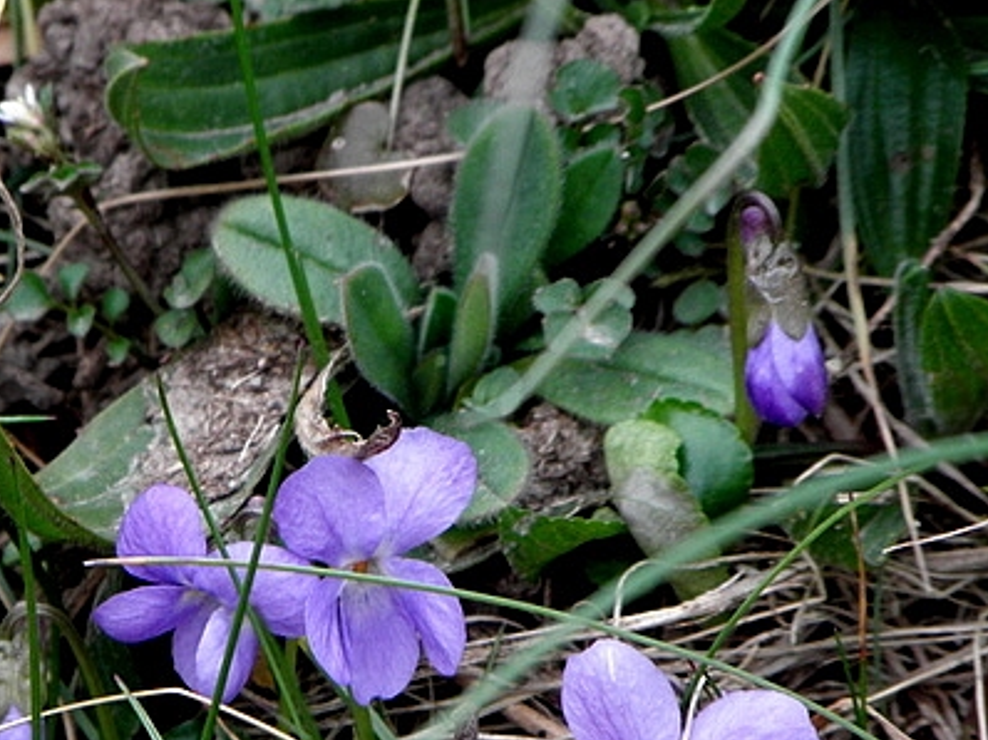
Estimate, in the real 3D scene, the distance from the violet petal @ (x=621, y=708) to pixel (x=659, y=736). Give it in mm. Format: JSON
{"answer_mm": 4}
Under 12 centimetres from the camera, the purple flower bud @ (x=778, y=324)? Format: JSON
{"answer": false}
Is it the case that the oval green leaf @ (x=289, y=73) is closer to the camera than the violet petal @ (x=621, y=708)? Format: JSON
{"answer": false}
